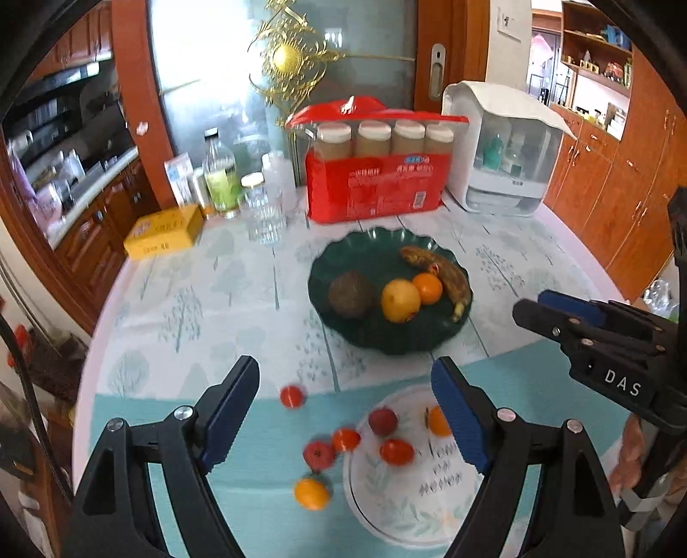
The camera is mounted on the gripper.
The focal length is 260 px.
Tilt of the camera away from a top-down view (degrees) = 42°
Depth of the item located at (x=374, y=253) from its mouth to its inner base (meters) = 0.018 meters
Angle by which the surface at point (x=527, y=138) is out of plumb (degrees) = 5°
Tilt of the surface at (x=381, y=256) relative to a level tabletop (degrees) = 5°
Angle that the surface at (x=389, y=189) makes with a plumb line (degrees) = 7°
